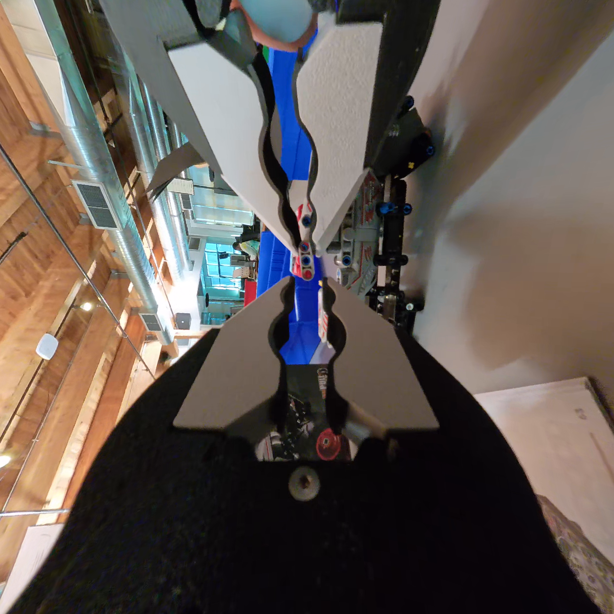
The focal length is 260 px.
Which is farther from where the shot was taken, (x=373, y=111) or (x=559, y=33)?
(x=559, y=33)

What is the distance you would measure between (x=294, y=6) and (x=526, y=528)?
0.15m

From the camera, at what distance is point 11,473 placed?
3.01 meters

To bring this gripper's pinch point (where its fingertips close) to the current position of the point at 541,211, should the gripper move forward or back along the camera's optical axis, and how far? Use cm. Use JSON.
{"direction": "back", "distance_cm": 4.2}

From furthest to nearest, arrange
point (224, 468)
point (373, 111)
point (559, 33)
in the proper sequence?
point (559, 33), point (373, 111), point (224, 468)

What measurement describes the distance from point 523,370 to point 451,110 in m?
0.16

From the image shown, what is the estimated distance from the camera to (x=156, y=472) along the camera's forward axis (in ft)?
0.18

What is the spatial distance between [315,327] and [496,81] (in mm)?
312

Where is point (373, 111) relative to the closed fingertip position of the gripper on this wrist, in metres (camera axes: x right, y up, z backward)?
(0.022, 0.051, 0.067)

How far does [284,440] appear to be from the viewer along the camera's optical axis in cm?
28.2

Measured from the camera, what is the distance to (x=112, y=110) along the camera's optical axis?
14.147 ft

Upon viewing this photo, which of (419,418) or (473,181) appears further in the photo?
(473,181)

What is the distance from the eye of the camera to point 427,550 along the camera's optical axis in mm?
42

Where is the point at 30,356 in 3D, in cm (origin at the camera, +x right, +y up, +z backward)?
(-299.7, -54.0, -279.6)

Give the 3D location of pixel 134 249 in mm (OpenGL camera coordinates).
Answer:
(-2715, 908, -4053)

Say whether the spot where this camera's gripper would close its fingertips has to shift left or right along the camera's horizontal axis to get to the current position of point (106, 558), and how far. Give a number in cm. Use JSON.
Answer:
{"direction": "left", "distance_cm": 3.2}

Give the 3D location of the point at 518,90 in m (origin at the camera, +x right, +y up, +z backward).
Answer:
(0.100, 0.103, -0.122)

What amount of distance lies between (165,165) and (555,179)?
1.28 metres

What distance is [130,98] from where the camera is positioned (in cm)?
424.5

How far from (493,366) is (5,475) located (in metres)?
4.89

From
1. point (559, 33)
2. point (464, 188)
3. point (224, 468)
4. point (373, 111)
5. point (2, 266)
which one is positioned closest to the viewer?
point (224, 468)

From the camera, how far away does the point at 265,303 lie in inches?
4.35

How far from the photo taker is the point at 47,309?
313.0cm

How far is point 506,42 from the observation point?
0.13 m

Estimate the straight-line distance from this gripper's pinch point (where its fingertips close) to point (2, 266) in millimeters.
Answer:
4263

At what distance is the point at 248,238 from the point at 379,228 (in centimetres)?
457.9

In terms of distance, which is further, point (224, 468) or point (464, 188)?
point (464, 188)
